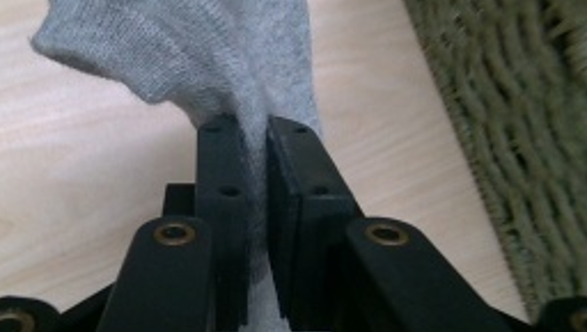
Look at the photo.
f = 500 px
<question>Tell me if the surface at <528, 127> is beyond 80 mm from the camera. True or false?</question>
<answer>True.</answer>
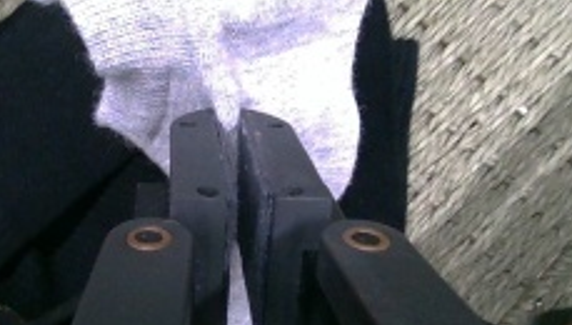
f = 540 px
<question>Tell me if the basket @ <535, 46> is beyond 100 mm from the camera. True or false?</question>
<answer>True.</answer>
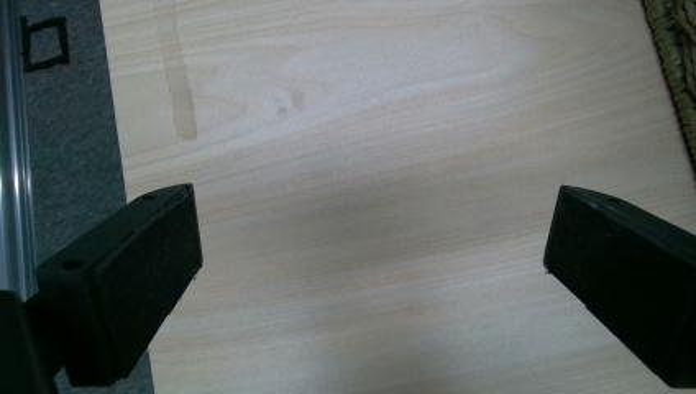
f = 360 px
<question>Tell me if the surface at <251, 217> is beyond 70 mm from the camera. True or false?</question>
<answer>True.</answer>
